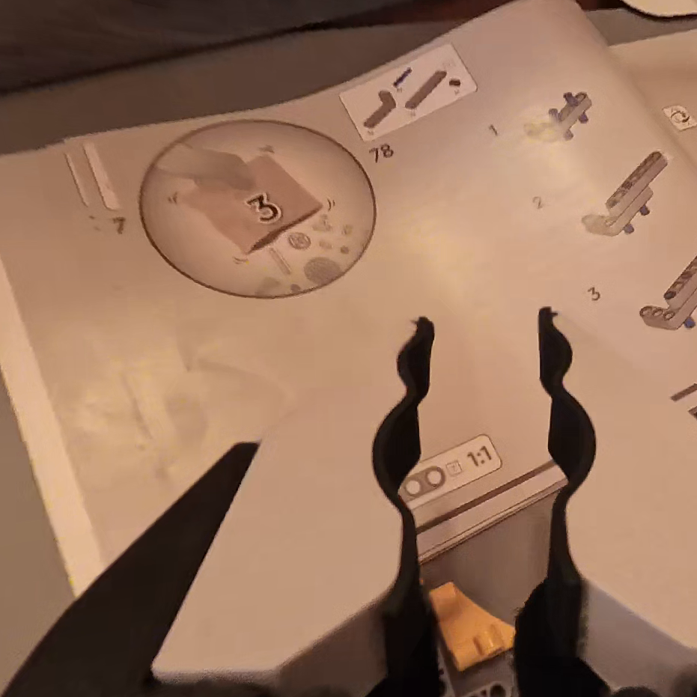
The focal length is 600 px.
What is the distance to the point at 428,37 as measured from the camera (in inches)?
12.02

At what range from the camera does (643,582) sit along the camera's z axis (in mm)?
64

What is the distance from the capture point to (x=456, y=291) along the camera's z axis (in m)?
0.23

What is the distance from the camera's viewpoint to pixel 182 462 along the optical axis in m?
0.21

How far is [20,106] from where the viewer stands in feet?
0.88

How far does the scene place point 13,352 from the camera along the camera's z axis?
0.730ft

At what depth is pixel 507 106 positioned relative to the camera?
249 mm

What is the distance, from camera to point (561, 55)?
0.825 ft

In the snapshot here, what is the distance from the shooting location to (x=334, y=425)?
0.10 meters
